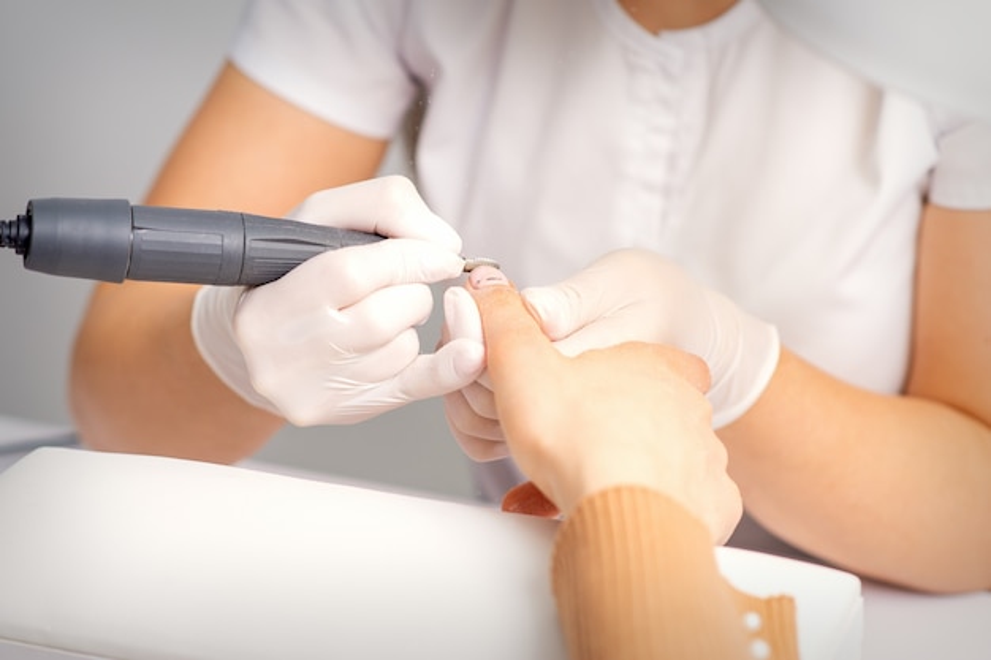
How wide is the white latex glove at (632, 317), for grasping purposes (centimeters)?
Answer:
Probably around 8.4 centimeters.
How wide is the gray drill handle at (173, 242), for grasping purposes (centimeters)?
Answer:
Probably around 2.5 centimeters.
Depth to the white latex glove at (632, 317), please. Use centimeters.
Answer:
Somewhere near 81.7 centimeters.
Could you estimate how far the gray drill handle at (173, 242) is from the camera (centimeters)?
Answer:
Roughly 71.5 centimeters.
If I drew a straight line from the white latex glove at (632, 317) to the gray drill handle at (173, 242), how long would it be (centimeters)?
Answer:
approx 19.8 centimeters
